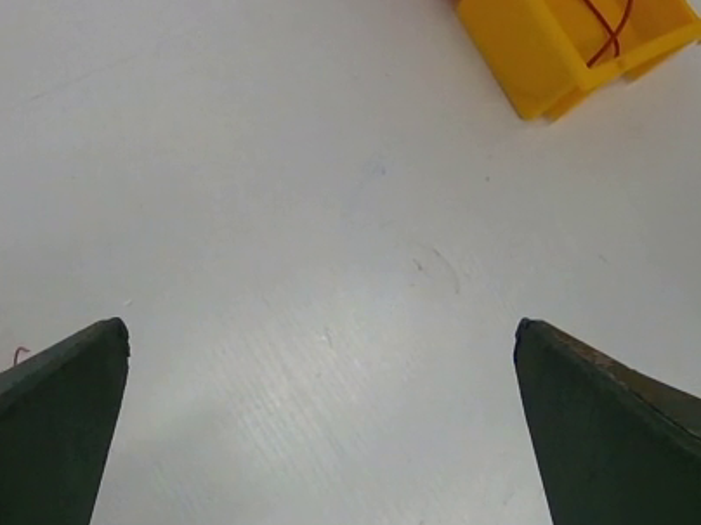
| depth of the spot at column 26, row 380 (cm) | 10 |
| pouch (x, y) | No pouch in this image |
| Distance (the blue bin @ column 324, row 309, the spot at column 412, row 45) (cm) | No blue bin visible |
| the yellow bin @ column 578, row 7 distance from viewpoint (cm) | 54 |
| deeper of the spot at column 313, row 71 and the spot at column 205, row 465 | spot at column 313, row 71 |
